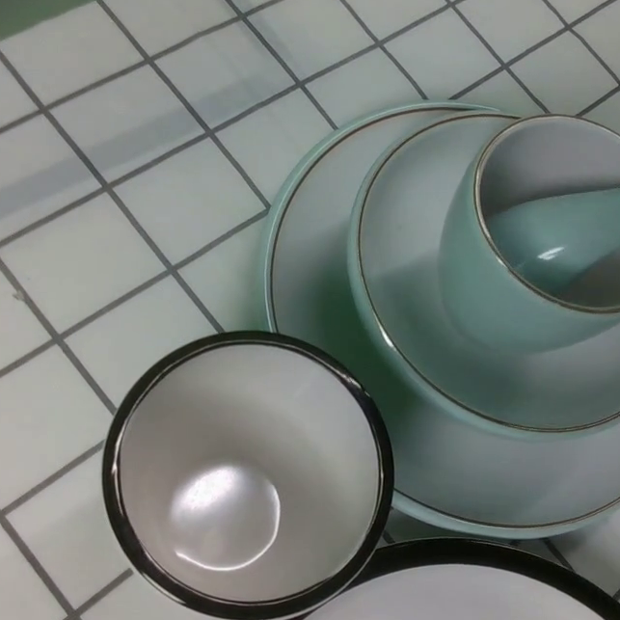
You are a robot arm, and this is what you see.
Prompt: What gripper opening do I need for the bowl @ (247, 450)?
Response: 75 mm.

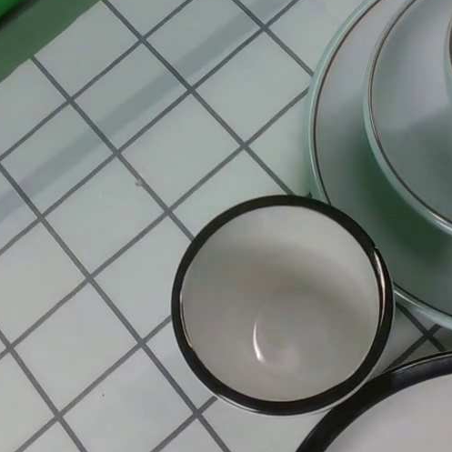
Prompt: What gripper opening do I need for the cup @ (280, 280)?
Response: 75 mm.

